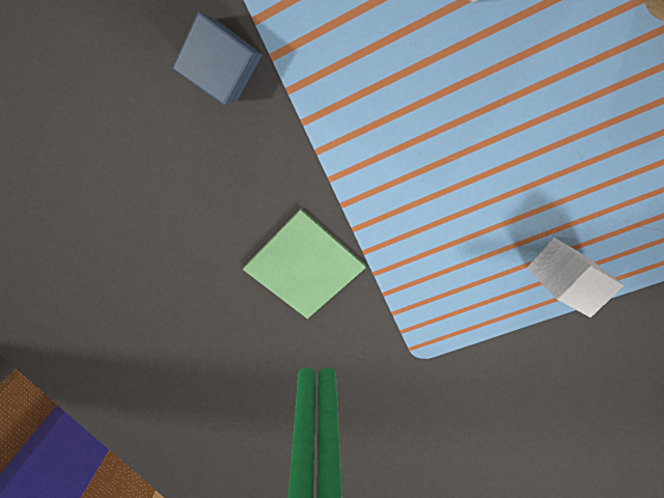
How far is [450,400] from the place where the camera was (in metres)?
0.277

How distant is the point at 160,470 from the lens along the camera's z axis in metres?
0.316

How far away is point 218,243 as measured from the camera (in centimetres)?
22.1

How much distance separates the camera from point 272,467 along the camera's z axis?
1.027 ft

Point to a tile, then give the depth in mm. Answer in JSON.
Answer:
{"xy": [304, 265], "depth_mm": 222}

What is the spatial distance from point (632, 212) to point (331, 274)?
0.175 meters

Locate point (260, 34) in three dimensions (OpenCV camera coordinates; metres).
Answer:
(-0.033, -0.100, 0.173)

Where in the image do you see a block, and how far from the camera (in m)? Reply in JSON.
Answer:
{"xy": [216, 59], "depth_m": 0.155}

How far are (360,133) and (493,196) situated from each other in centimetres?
8.3

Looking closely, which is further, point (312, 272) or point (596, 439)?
point (596, 439)

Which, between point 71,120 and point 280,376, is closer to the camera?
point 71,120

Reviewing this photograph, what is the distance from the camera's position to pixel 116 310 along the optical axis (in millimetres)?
243

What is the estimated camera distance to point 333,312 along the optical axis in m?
0.243

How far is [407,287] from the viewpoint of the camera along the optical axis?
23.3cm

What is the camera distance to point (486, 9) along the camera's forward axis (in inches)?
6.61

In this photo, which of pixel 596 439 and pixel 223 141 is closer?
pixel 223 141

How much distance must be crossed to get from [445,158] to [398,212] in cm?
3.8

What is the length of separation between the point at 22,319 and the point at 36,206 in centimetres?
8.7

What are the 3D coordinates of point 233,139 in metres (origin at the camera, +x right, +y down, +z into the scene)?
(-0.052, -0.058, 0.194)
